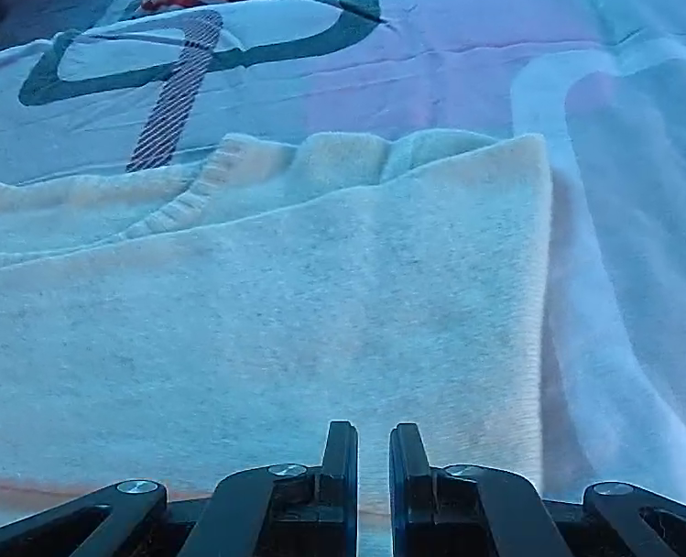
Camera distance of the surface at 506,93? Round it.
32 cm

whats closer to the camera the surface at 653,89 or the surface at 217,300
the surface at 217,300

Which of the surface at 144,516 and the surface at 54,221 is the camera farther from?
the surface at 54,221

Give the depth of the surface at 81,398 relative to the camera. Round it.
22 cm

